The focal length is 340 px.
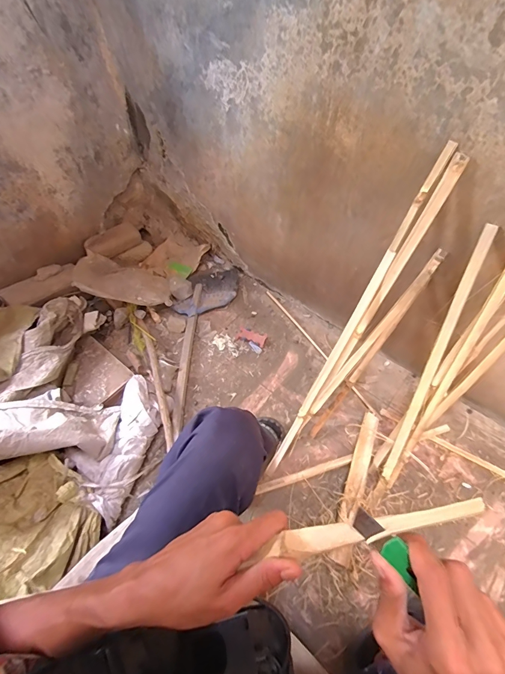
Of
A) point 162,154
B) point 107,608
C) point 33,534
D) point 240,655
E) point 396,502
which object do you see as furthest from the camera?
point 162,154

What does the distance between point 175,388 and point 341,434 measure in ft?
1.738

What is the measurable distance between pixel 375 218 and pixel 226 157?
1.610 feet

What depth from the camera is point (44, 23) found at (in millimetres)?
906

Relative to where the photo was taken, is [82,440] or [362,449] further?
[362,449]

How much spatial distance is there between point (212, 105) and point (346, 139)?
407mm

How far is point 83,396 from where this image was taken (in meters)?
1.055

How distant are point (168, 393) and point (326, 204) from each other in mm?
729

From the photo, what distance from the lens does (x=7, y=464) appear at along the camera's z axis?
0.849m

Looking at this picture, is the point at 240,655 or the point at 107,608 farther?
the point at 240,655

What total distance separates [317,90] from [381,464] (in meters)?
0.899

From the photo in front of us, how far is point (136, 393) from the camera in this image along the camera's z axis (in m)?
1.002

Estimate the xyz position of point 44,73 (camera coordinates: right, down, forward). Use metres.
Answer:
(-0.585, -0.741, 0.968)

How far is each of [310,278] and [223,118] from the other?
0.536 meters

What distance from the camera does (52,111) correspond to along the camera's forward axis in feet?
3.366

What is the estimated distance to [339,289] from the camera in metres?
1.089

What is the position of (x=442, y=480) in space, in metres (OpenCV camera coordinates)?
(0.513, 0.388, 0.929)

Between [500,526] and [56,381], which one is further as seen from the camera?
[56,381]

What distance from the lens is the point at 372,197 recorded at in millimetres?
806

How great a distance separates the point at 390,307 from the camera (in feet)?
2.781

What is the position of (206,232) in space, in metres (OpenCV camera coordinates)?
(-0.183, -0.415, 1.367)

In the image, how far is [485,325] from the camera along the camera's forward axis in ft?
2.293

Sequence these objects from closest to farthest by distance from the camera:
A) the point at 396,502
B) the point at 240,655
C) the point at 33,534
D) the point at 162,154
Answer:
the point at 240,655, the point at 33,534, the point at 396,502, the point at 162,154
